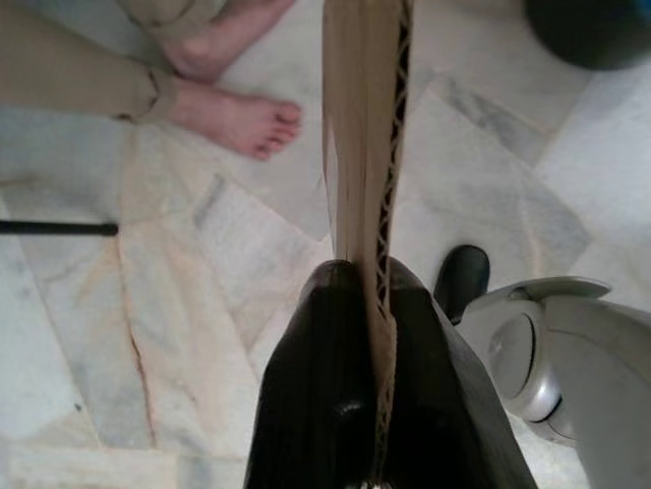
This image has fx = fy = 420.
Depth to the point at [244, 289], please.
Estimated at 67.7 cm.
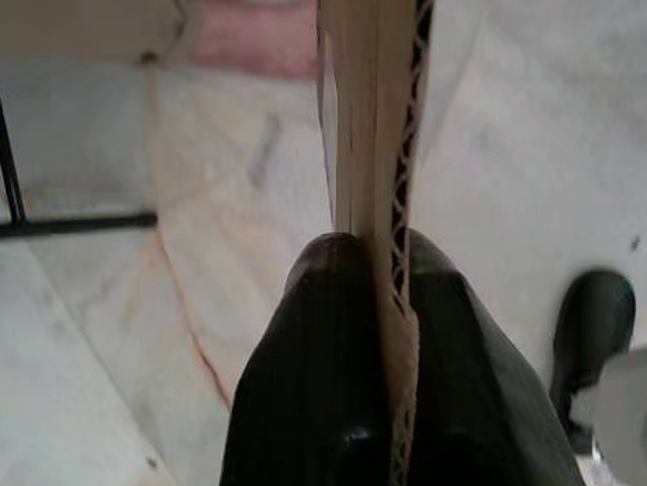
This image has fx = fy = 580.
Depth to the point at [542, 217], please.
Estimated at 62.2 cm.
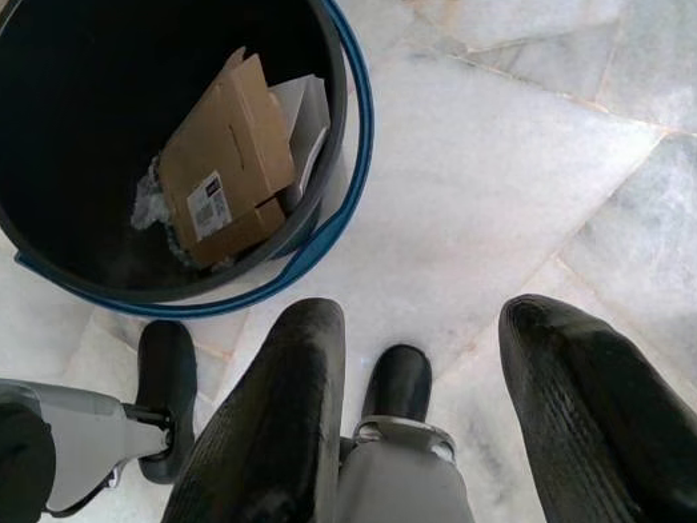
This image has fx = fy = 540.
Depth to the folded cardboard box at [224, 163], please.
Estimated at 46.9 cm.
